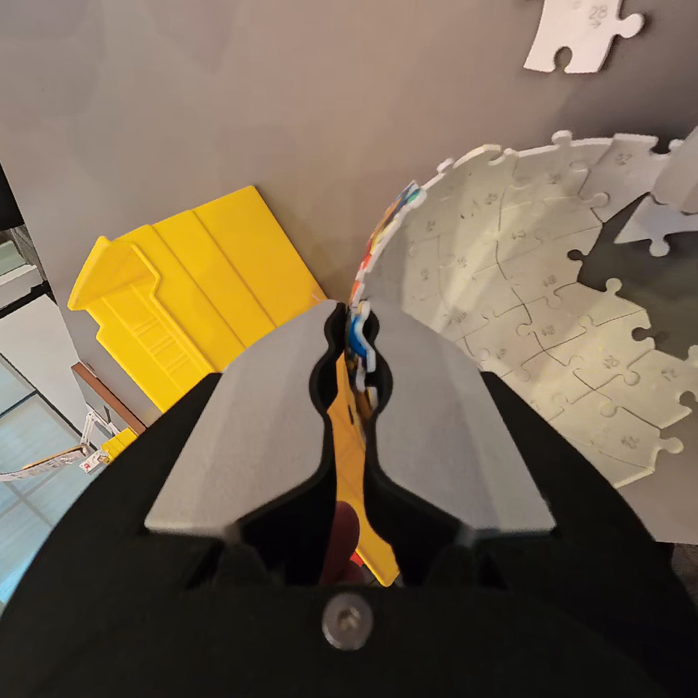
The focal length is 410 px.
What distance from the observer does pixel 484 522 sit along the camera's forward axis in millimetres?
64

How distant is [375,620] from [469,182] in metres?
0.14

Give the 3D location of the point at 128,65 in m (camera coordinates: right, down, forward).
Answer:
(-0.146, -0.190, 0.268)

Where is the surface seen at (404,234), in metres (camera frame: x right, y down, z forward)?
(0.021, -0.043, 0.151)

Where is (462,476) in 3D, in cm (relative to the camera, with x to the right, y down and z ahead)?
(2.0, 2.2, 7.1)

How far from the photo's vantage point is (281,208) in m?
0.27

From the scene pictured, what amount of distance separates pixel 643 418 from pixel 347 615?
0.508 ft

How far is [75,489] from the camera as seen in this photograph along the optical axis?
4164 millimetres

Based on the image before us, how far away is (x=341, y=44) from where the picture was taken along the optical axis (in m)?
0.17

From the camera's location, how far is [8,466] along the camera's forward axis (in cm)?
405.8

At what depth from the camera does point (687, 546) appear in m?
1.18

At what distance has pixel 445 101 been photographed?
16.1 cm

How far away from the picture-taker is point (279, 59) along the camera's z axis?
19.6 centimetres

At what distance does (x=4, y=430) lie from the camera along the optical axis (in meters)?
4.09
